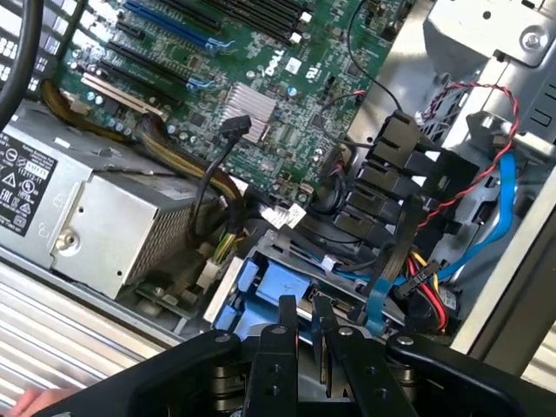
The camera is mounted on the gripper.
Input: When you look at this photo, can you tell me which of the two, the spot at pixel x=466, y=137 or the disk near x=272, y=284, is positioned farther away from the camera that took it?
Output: The spot at pixel x=466, y=137
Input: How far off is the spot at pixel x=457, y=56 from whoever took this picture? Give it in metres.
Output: About 0.259 m
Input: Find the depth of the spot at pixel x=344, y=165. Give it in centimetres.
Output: About 33.1 cm
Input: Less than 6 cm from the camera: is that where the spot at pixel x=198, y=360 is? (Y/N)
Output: N
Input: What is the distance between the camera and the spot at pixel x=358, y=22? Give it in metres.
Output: About 0.323 m
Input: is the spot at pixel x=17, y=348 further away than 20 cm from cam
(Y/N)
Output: Y
